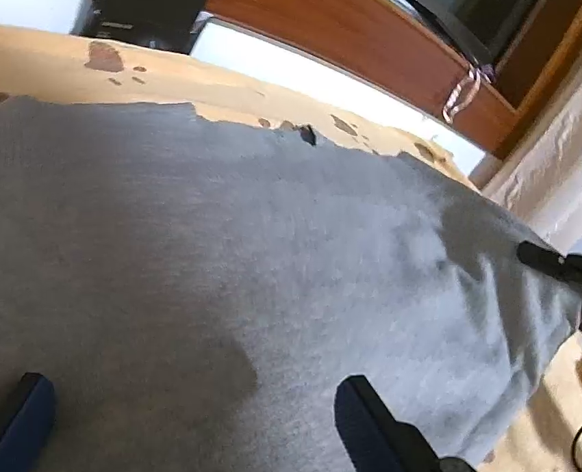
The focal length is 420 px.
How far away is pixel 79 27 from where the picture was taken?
0.33m

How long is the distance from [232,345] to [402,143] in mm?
519

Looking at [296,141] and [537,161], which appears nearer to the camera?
[296,141]

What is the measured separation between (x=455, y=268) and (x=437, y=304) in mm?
60

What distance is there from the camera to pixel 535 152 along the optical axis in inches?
31.47

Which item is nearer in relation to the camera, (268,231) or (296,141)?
(268,231)

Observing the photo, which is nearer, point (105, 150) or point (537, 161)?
point (105, 150)

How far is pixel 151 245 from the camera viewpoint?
16.7 centimetres

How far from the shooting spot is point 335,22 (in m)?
0.46

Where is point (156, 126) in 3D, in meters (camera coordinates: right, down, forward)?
(-0.079, -0.068, 0.240)

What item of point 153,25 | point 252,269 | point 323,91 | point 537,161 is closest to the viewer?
point 252,269

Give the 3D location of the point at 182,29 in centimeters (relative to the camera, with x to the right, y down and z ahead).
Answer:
(-9.5, -20.3, 36.6)

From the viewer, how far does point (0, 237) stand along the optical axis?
12.4cm

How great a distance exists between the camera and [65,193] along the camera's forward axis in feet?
0.52

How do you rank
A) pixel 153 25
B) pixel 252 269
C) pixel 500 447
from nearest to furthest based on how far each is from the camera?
pixel 252 269 < pixel 500 447 < pixel 153 25

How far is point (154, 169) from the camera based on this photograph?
0.21 meters

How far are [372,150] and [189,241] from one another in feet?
1.16

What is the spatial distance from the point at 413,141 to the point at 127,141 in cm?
53.2

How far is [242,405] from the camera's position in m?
0.14

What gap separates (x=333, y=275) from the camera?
0.23 metres

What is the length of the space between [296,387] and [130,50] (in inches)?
12.39

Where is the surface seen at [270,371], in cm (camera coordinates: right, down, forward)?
(-0.7, 5.2, 15.8)
